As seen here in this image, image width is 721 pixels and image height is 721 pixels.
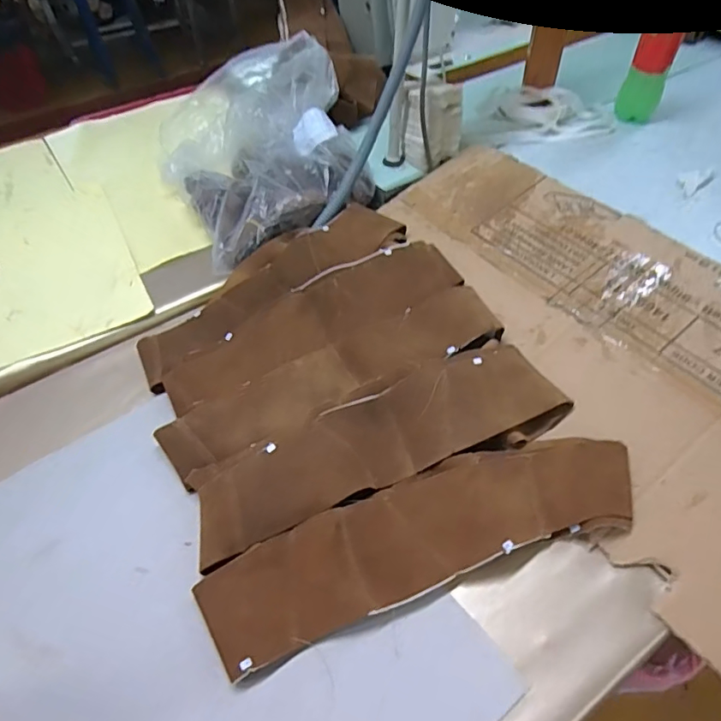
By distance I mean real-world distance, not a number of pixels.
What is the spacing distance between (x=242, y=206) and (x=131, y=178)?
25.2cm

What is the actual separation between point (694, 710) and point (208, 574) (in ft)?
3.254

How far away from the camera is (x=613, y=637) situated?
0.378 m

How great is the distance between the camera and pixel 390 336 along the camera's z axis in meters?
0.533

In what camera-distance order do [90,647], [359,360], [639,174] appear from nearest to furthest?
1. [90,647]
2. [359,360]
3. [639,174]

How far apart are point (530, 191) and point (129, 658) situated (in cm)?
64.4

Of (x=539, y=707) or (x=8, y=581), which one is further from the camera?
(x=8, y=581)

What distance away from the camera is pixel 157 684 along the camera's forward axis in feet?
1.221

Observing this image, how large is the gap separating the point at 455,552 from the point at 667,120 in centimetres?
76.4

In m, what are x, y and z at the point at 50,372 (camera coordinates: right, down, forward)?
(-0.335, 0.013, 0.556)

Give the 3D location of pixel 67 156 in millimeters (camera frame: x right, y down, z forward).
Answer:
(-471, -328, 825)

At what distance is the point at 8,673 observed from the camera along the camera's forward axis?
379 millimetres

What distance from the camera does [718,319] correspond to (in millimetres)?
511

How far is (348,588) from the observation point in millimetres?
389

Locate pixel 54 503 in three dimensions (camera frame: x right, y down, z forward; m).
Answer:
(-0.270, 0.126, 0.452)

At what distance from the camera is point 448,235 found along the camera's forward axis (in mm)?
634

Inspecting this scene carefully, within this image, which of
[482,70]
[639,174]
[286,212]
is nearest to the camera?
[286,212]

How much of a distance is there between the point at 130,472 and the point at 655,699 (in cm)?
100.8

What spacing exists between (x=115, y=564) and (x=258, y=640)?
0.457 feet

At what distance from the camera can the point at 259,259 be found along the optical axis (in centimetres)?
60.6

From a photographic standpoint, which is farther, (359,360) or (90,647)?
(359,360)

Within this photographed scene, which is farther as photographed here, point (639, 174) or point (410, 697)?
point (639, 174)

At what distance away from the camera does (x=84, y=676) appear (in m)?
0.378
